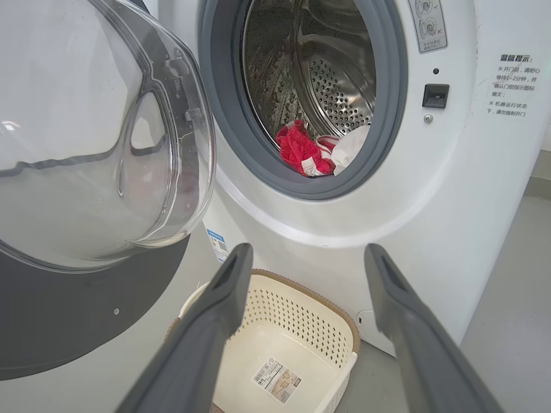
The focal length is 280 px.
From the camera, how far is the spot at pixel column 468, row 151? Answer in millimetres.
261 millimetres.

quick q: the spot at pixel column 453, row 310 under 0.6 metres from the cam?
Yes.

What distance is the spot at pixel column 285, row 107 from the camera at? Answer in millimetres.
767 millimetres.

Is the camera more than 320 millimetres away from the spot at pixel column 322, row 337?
Yes.

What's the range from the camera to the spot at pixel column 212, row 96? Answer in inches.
19.7 inches.

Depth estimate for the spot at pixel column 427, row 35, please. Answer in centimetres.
26.0 centimetres.

